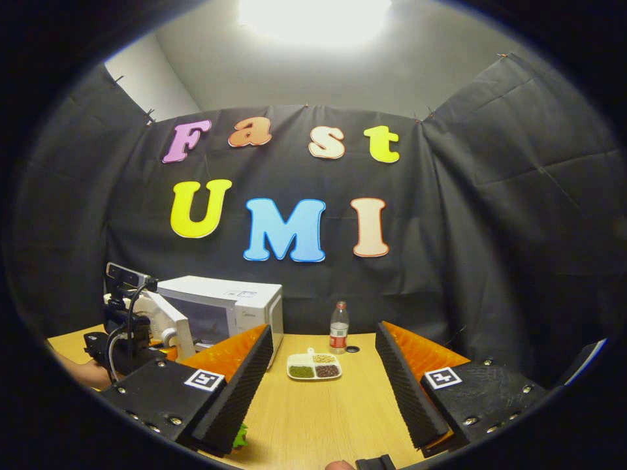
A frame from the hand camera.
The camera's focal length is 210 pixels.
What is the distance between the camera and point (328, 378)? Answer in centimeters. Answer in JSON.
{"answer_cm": 44.6}
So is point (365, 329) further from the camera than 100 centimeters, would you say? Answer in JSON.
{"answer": false}
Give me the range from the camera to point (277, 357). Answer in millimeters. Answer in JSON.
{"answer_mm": 565}
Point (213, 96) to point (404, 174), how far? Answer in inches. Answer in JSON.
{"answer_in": 97.9}
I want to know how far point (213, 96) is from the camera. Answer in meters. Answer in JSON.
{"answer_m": 1.790}
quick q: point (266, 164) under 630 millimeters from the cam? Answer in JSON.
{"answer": false}
